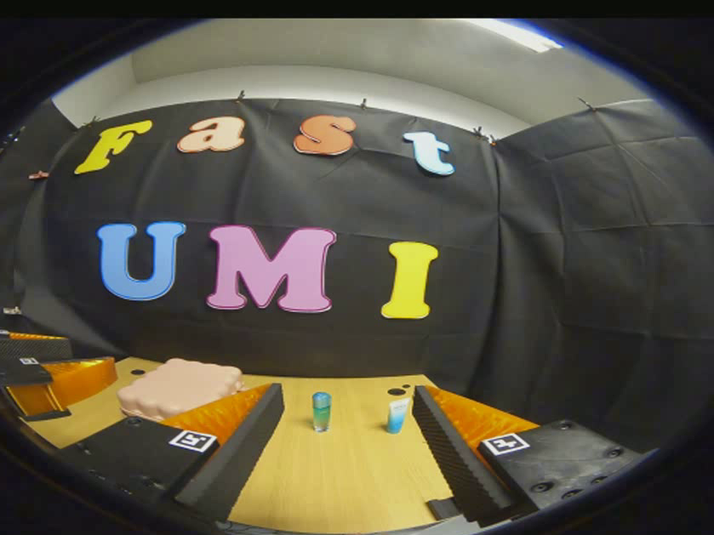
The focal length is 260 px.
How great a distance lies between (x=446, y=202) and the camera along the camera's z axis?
76.4 centimetres

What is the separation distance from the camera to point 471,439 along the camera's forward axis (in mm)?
68

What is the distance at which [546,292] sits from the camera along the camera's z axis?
64.9cm

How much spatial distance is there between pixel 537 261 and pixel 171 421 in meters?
0.922

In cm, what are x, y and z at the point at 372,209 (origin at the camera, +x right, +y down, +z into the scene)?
(4.4, -18.6, 71.1)

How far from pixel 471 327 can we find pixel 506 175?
66.0 cm

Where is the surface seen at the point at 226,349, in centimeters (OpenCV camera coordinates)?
(-38.2, 26.0, 64.6)

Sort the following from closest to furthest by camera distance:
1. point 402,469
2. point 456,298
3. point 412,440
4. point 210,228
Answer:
point 402,469 < point 412,440 < point 210,228 < point 456,298

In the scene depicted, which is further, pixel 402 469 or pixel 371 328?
pixel 371 328

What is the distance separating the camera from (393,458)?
0.342 metres

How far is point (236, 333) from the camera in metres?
0.652

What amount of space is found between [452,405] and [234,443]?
10.1 cm

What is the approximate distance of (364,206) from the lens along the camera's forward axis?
706 mm

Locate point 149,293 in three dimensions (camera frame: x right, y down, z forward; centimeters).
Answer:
(-61.8, 5.9, 56.9)

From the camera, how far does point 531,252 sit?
70.3cm

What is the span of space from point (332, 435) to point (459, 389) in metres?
0.640

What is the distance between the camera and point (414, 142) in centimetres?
72.9

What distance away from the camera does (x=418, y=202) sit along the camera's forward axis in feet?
2.430

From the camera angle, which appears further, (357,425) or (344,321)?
(344,321)

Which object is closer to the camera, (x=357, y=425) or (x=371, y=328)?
(x=357, y=425)

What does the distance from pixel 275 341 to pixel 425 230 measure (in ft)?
1.871

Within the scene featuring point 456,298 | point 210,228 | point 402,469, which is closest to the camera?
point 402,469

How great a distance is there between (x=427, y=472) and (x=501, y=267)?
2.433 feet
